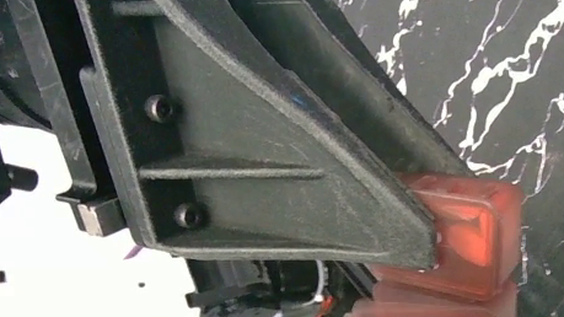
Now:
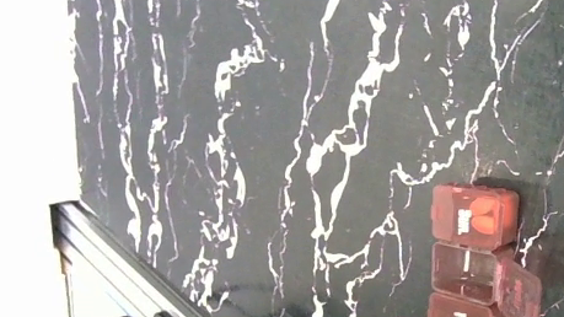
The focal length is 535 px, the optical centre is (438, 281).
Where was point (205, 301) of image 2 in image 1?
hidden
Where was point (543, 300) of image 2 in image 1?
out of view
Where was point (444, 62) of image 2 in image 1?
out of view
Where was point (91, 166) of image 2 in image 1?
hidden
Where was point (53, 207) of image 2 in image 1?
hidden
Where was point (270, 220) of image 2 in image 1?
hidden
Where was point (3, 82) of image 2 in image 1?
out of view
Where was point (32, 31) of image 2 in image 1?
out of view
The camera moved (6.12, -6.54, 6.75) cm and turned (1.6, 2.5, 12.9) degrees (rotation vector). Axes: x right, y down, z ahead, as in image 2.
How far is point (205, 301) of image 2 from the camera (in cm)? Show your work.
Match in image 1: hidden, so can't triangulate
Depth ~ 47.3 cm
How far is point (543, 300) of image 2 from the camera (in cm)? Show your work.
Match in image 1: out of view, so can't triangulate
Depth ~ 27.1 cm
